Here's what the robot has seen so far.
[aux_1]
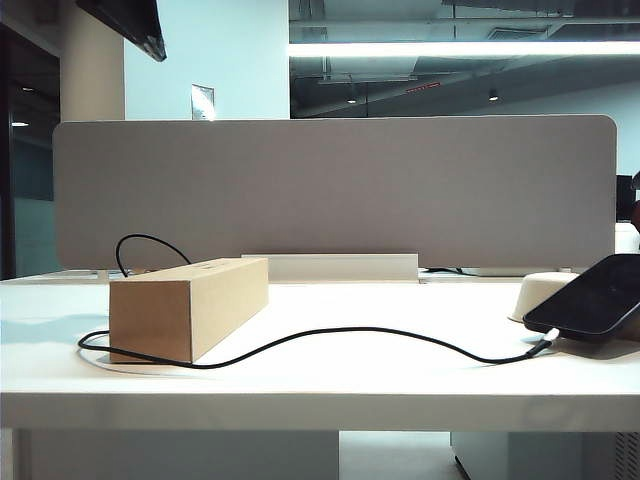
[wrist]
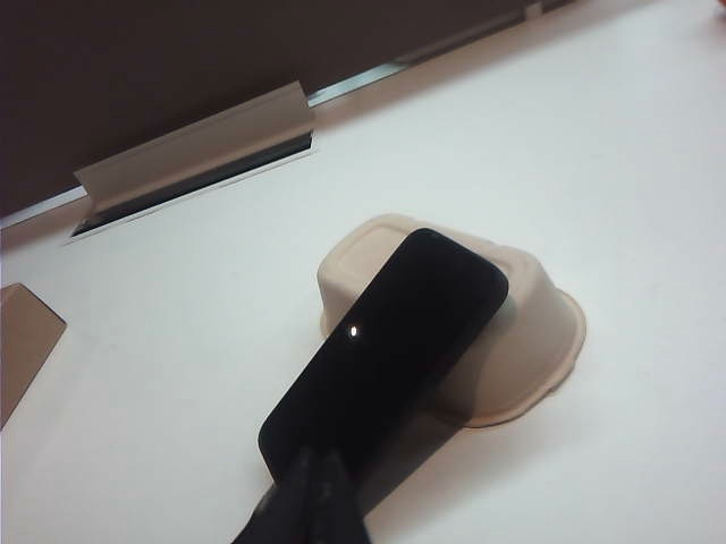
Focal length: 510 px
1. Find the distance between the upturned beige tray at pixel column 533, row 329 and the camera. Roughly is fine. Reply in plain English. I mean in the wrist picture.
28cm, roughly.
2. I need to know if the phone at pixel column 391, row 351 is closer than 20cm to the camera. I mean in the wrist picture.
No
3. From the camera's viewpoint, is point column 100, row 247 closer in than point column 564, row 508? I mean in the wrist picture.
No
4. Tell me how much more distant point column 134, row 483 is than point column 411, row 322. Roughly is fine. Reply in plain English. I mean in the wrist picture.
Roughly 7cm farther from the camera.
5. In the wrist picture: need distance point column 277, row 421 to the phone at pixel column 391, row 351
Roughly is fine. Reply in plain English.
I'd say 8cm.
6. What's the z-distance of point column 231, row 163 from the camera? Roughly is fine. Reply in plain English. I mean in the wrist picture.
71cm.
